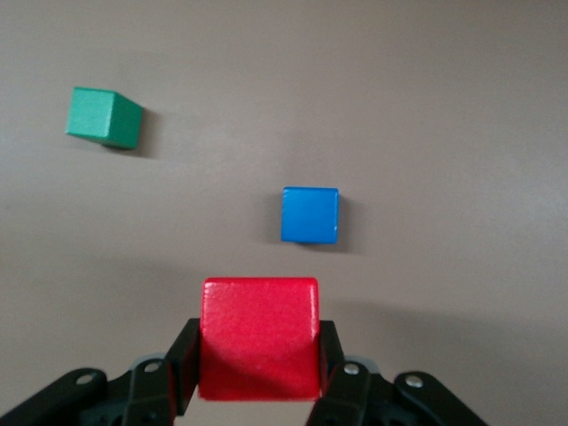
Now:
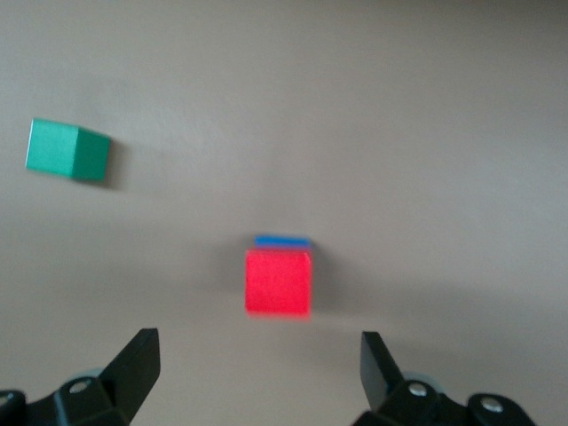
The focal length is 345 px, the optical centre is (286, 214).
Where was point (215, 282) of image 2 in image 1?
[244, 244]
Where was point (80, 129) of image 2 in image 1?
[116, 94]
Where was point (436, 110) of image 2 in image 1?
[463, 61]
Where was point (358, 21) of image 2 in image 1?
out of view
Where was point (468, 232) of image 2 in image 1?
[503, 183]
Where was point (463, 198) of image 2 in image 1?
[497, 148]
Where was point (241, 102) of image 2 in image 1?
[267, 66]
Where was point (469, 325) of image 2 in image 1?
[511, 281]
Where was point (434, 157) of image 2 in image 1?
[463, 109]
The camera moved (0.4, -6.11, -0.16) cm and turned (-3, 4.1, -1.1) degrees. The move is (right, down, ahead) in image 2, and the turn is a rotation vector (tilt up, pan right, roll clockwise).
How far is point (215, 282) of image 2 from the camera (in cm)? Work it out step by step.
Match in image 1: (244, 244)
Lens distortion: small
With the camera's turn undone = (244, 244) rotated by (3, -4.1, 1.1) degrees = (218, 225)
Shift in y = 225 − 282 = -57 px
Pixels from centre = 225 − 214 = 11 px
Depth = (focal length × move down − pixels from centre × move ahead) / shift = (345 × (-6.11) − 11 × (-0.16)) / (-57) = (-2107.95 − (-1.76)) / (-57) = -2106.19 / (-57) = 37.0 cm
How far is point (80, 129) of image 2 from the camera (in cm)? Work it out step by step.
Match in image 1: (116, 94)
Lens distortion: small
With the camera's turn undone = (116, 94) rotated by (3, -4.1, 1.1) degrees = (83, 64)
Shift in y = 64 − 129 = -65 px
Pixels from centre = 64 − 214 = -150 px
Depth = (focal length × move down − pixels from centre × move ahead) / shift = (345 × (-6.11) − (-150) × (-0.16)) / (-65) = (-2107.95 − 24) / (-65) = -2131.95 / (-65) = 32.8 cm
